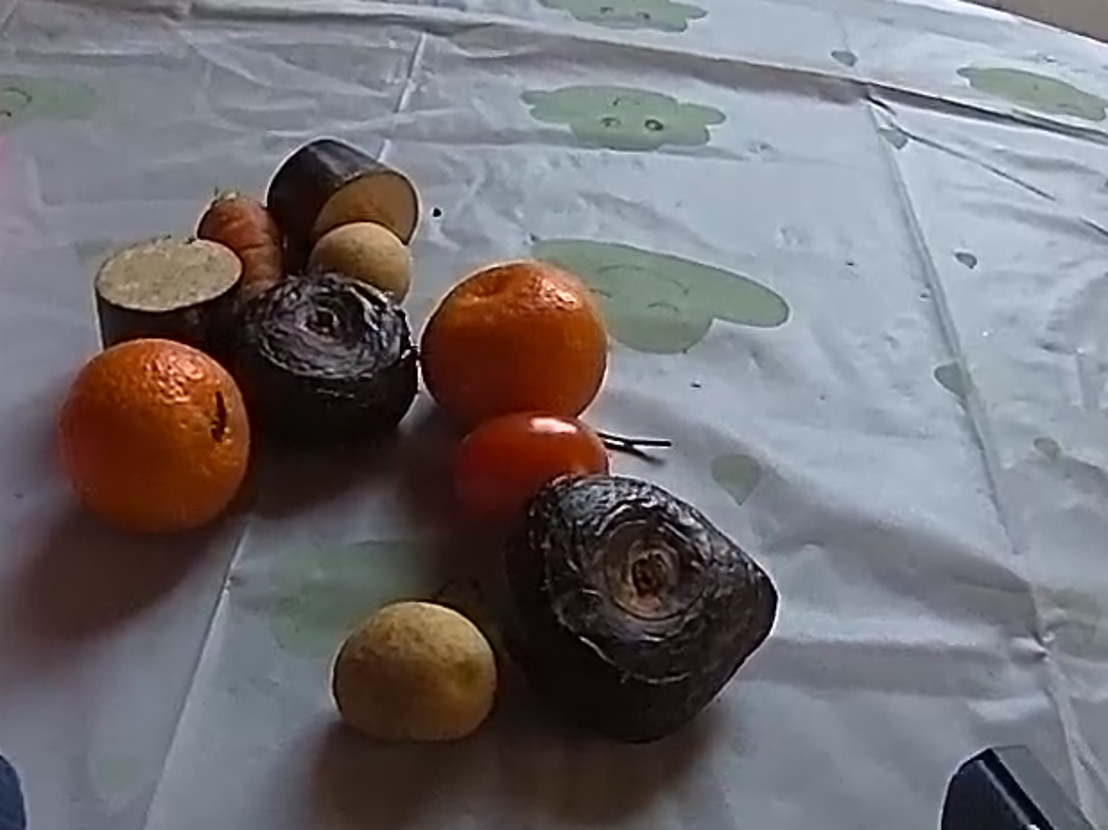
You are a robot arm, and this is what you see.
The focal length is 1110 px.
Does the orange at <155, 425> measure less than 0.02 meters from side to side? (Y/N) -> N.
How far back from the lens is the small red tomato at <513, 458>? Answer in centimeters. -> 21.3 centimeters.
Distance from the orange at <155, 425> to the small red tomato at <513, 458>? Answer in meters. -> 0.069 meters.
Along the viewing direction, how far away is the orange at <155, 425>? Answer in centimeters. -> 20.1 centimeters.
